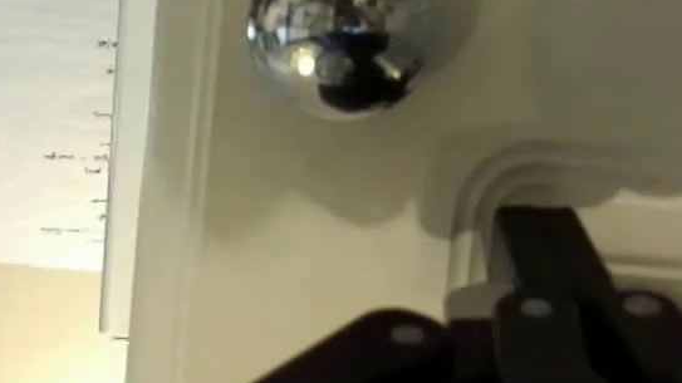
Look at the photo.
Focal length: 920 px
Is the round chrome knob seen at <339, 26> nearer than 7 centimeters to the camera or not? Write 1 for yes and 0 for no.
0

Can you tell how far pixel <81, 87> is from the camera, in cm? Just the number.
176.3

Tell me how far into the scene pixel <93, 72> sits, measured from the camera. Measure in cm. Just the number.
176.0

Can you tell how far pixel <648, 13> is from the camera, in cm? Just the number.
17.6

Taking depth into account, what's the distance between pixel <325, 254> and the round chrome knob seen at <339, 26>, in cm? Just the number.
4.4

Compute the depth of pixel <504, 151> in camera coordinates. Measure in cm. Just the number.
17.8

